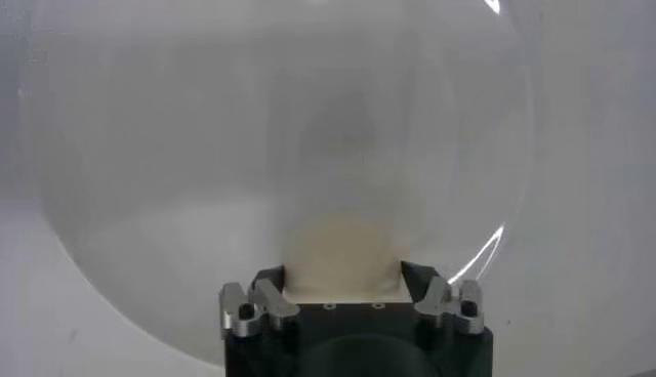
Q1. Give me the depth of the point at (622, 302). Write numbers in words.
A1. Thirty-two centimetres.

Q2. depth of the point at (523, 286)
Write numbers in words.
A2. Twenty-nine centimetres.

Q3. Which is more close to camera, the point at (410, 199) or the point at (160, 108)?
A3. The point at (160, 108).

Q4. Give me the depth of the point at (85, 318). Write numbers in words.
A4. Twenty-two centimetres.

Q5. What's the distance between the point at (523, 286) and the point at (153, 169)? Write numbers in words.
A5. Thirty centimetres.

